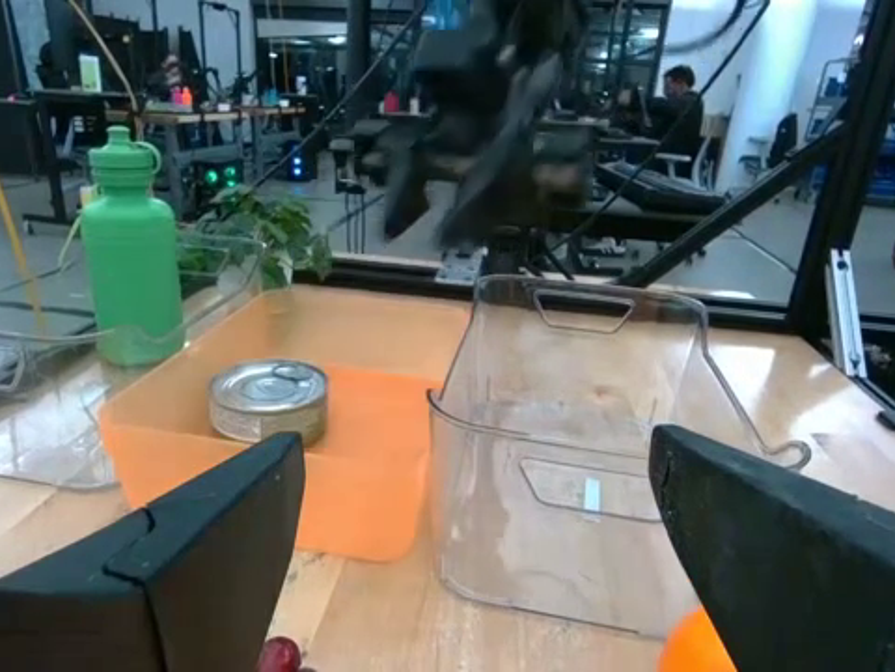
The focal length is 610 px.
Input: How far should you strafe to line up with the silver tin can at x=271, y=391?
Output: 11.7 cm left.
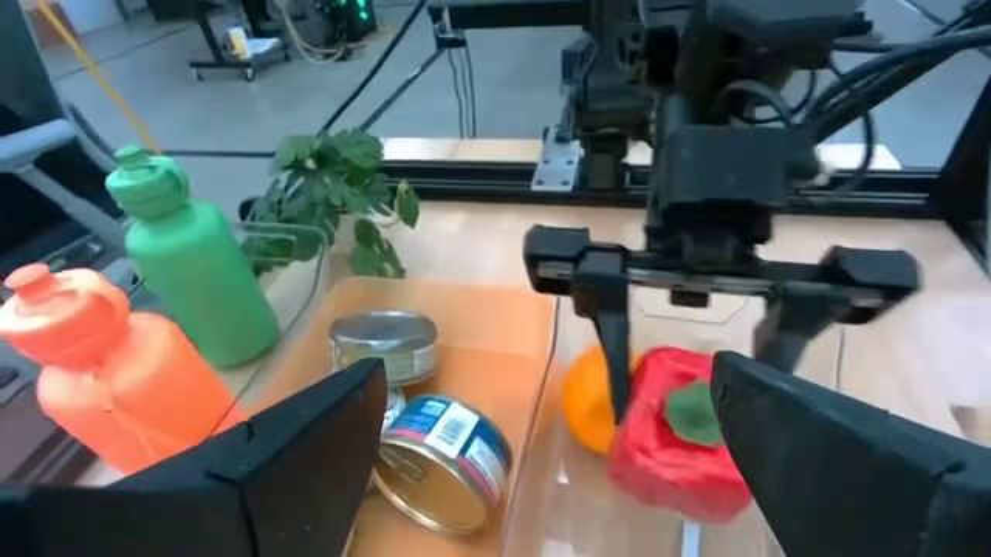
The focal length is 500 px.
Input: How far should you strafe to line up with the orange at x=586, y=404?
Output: 4.2 cm right.
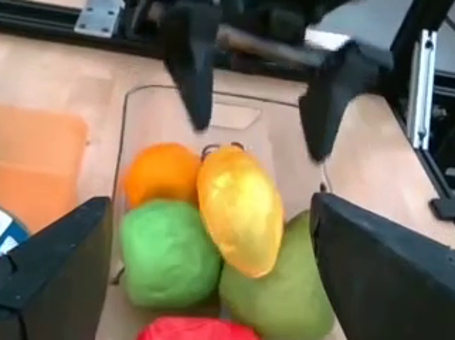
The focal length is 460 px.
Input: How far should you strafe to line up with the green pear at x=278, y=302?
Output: 5.9 cm right.
